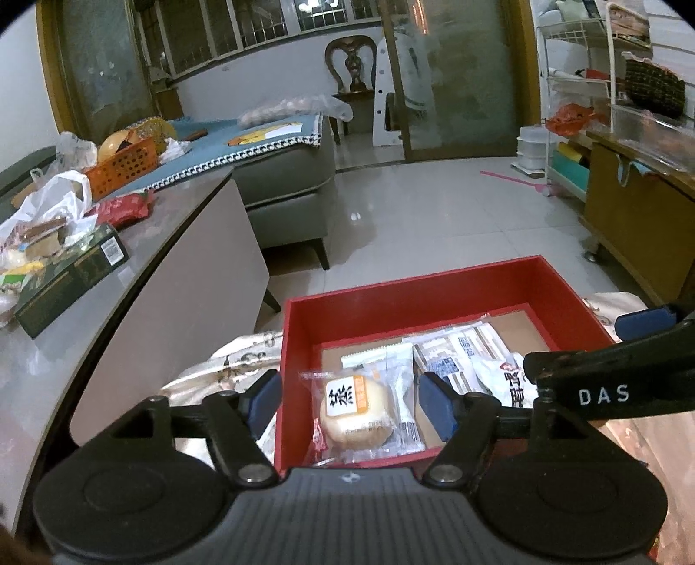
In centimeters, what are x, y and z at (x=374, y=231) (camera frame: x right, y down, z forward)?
(8.6, -24.9, 111.0)

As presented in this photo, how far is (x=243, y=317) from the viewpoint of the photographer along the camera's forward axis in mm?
626

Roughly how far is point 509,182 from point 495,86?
0.643 metres

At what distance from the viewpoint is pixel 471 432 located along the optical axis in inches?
3.02

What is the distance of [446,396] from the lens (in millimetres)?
112

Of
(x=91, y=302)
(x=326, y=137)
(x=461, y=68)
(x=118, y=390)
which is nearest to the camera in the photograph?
(x=118, y=390)

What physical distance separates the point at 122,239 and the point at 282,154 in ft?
1.384

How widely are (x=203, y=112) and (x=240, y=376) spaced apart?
315.4cm

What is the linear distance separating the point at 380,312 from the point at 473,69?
1.733m

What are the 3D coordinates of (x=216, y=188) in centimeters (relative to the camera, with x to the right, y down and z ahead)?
(-24.9, -21.2, 53.9)

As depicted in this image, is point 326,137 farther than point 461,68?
No

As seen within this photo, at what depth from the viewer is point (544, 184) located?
3.972ft

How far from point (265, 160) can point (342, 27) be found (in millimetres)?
2407

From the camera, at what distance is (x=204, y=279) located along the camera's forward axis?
1.592 ft

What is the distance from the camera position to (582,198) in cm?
84.2

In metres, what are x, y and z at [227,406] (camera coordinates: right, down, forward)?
(-0.037, 0.031, 0.090)

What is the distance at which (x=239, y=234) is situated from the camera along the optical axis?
24.94 inches

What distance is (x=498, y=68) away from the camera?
4.220ft

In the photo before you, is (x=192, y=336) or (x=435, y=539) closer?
(x=435, y=539)

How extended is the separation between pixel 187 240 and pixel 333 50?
2690 mm

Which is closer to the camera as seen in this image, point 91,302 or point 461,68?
point 91,302

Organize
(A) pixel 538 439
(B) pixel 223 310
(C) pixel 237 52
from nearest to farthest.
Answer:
(A) pixel 538 439 < (B) pixel 223 310 < (C) pixel 237 52

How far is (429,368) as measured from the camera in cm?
28.8
